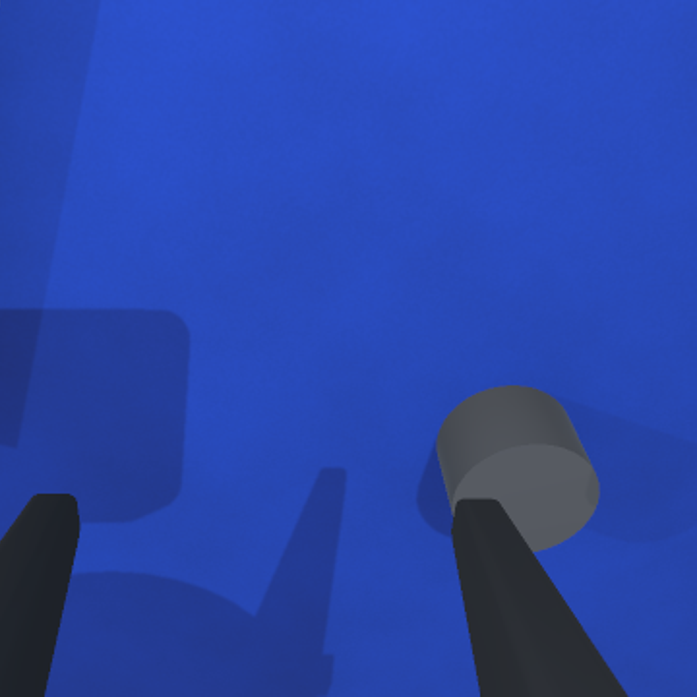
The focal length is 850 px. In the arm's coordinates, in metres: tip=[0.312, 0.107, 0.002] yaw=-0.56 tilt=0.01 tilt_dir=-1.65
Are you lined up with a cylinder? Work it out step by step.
Cylinder: at (519, 461)
Where the gripper would land: (270, 273)
Error right in the picture: about 0.051 m
Error up in the picture: about -0.032 m
Picture right, in the arm's axes = (cos(yaw), sin(yaw)) = (cos(-0.56), sin(-0.56)) = (0.847, -0.531)
Picture up, in the arm's axes = (-sin(yaw), cos(yaw)) = (0.531, 0.847)
Move = error right * picture right + error up * picture up = 0.051 * (0.847, -0.531) + (-0.032) * (0.531, 0.847) = (0.026, -0.054) m
Goal = tip + move = (0.312, 0.107) + (0.026, -0.054) = (0.338, 0.053) m
Distance to move = sqrt(0.026^2 + (-0.054)^2) = 0.060 m
Lined up (within 0.02 m)? 0.060 >= 0.02, so no
